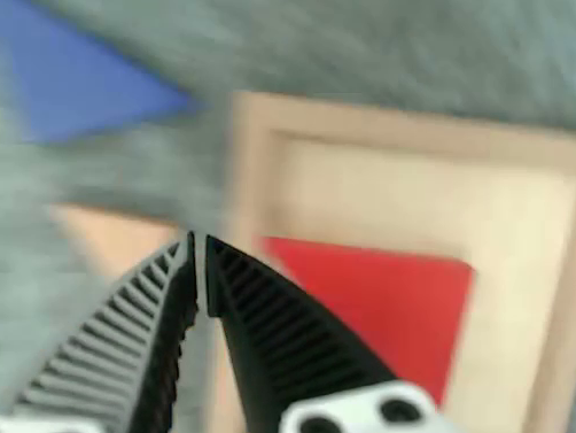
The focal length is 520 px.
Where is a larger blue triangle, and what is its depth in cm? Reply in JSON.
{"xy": [56, 76], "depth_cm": 13.1}
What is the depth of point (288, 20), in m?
0.137
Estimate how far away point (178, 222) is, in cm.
15.3
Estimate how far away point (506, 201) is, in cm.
14.1
